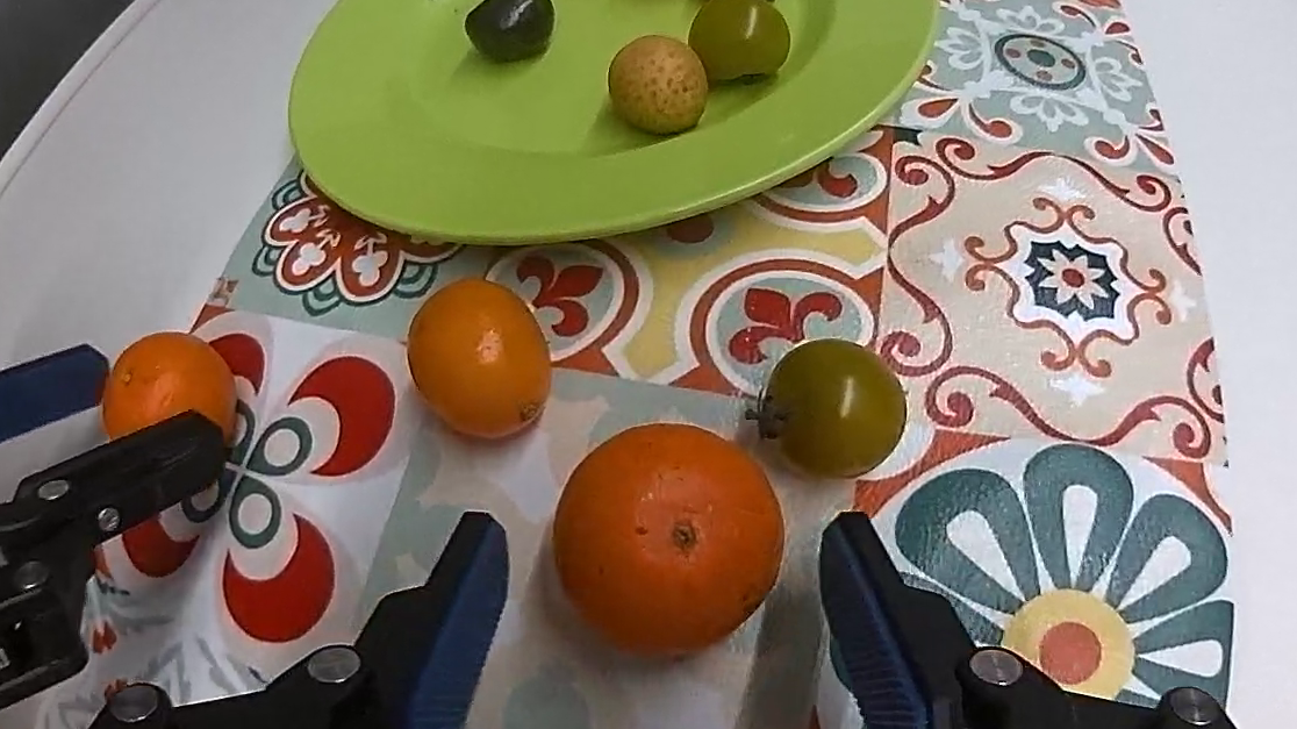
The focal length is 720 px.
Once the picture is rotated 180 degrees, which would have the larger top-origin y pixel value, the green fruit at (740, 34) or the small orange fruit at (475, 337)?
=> the green fruit
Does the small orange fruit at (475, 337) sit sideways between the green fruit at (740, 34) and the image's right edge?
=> no
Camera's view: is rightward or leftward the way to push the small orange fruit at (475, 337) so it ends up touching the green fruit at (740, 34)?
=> rightward
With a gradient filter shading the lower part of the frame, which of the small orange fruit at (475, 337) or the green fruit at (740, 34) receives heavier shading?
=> the small orange fruit
